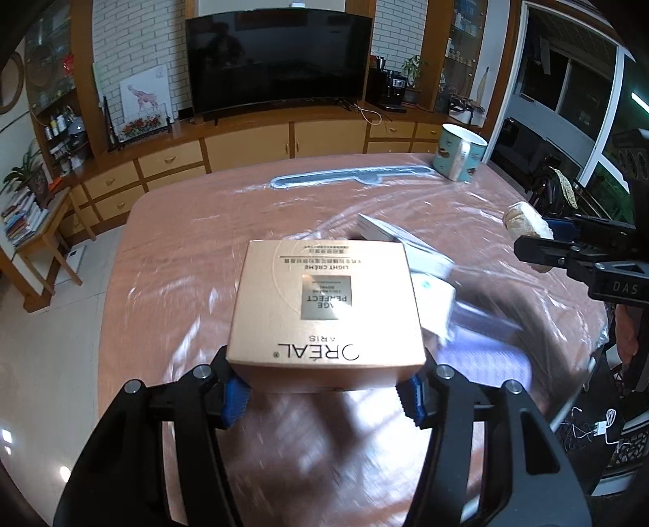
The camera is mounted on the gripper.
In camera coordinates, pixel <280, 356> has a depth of 61 mm.
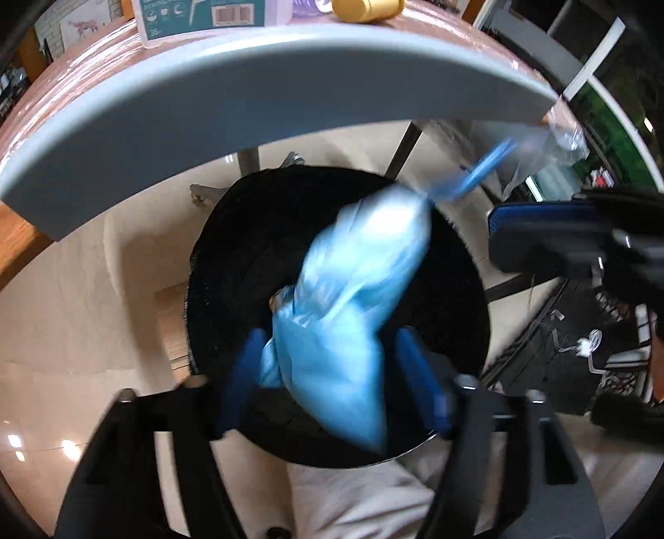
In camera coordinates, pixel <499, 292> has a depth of 637 mm.
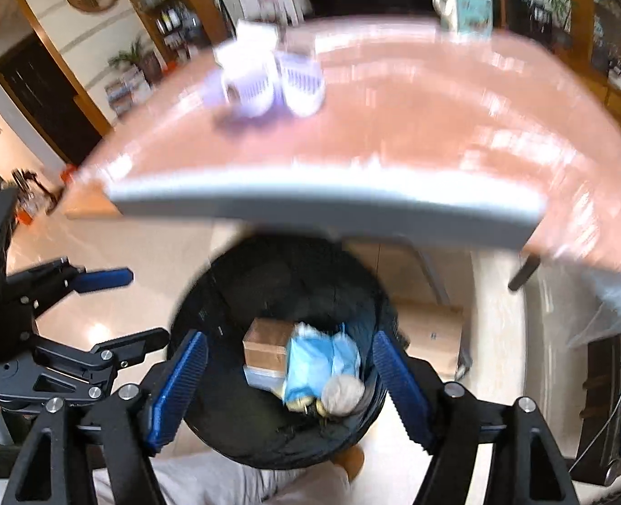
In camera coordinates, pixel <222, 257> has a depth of 303 mm.
